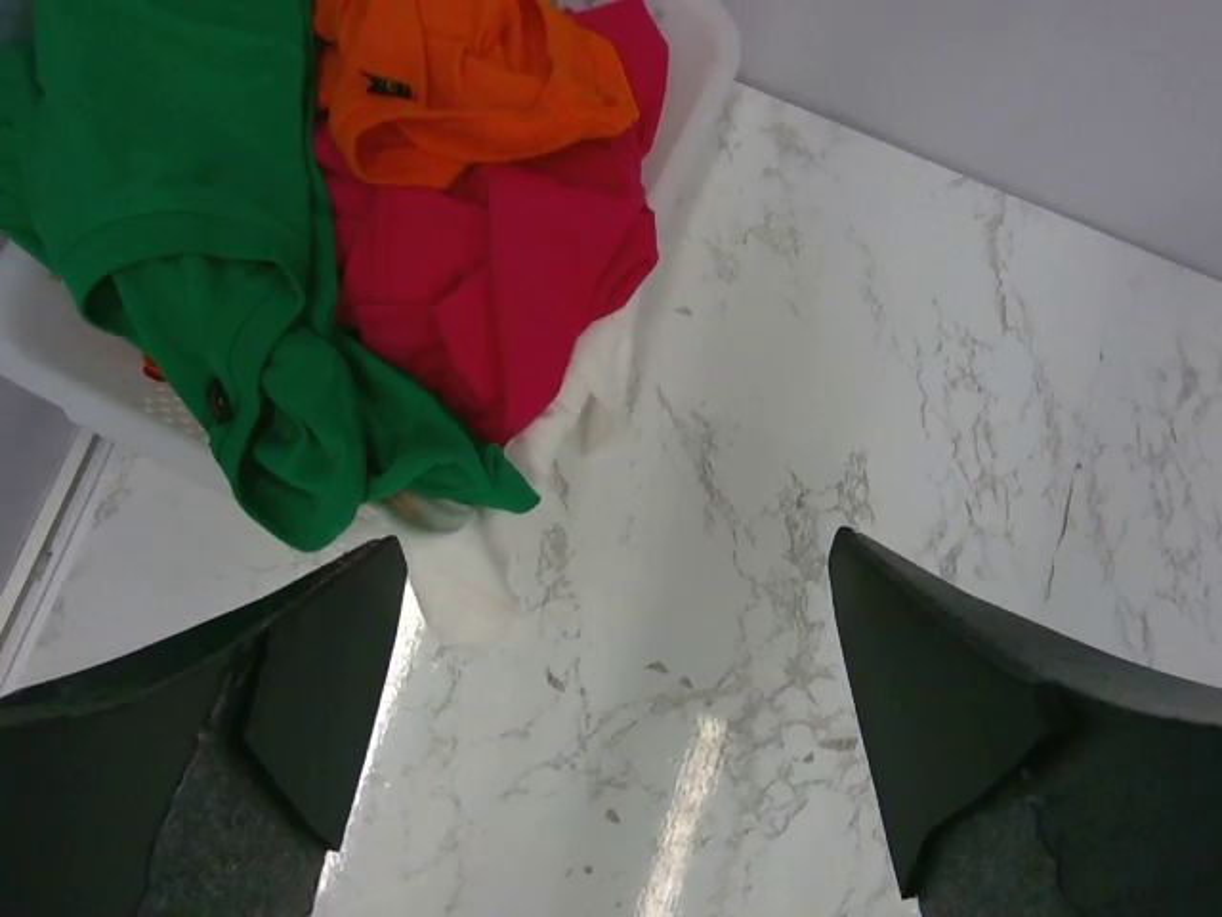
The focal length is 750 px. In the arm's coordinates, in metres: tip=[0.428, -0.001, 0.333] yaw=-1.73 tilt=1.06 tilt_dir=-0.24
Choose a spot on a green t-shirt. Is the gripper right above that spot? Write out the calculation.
Green t-shirt: pixel (163, 186)
Going straight down, the gripper lands at: (551, 580)
Gap right in the picture ~ -0.167 m
Gap up in the picture ~ 0.158 m
Picture right, in the arm's axes = (cos(yaw), sin(yaw)) = (cos(-1.73), sin(-1.73)) = (-0.159, -0.987)
Picture up, in the arm's axes = (-sin(yaw), cos(yaw)) = (0.987, -0.159)
Move = gap right * picture right + gap up * picture up = -0.167 * (-0.159, -0.987) + 0.158 * (0.987, -0.159) = (0.182, 0.140) m
New position = tip + move = (0.428, -0.001) + (0.182, 0.140) = (0.610, 0.139) m
Length of the move = sqrt(0.182**2 + 0.140**2) = 0.230 m
Lined up (within 0.02 m)? 0.230 >= 0.02, so no
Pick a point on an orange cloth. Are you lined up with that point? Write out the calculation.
Orange cloth: pixel (434, 86)
Going straight down, the gripper lands at: (551, 580)
Gap right in the picture ~ -0.059 m
Gap up in the picture ~ 0.208 m
Picture right, in the arm's axes = (cos(yaw), sin(yaw)) = (cos(-1.73), sin(-1.73)) = (-0.159, -0.987)
Picture up, in the arm's axes = (-sin(yaw), cos(yaw)) = (0.987, -0.159)
Move = gap right * picture right + gap up * picture up = -0.059 * (-0.159, -0.987) + 0.208 * (0.987, -0.159) = (0.215, 0.025) m
New position = tip + move = (0.428, -0.001) + (0.215, 0.025) = (0.643, 0.024) m
Length of the move = sqrt(0.215**2 + 0.025**2) = 0.216 m
Lined up (within 0.02 m)? 0.216 >= 0.02, so no
